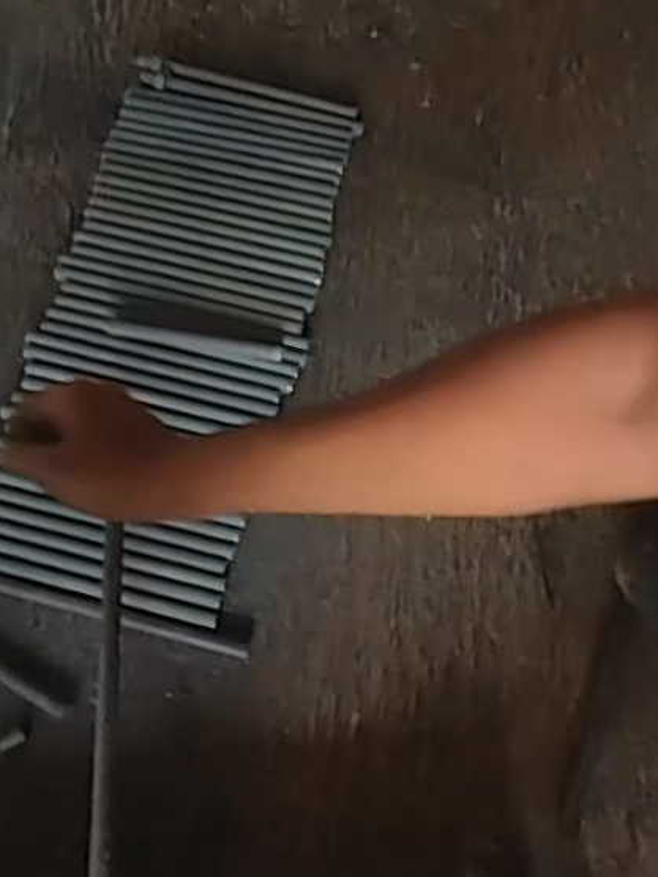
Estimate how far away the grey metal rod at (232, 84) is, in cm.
76.7
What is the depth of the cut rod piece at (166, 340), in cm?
66.5
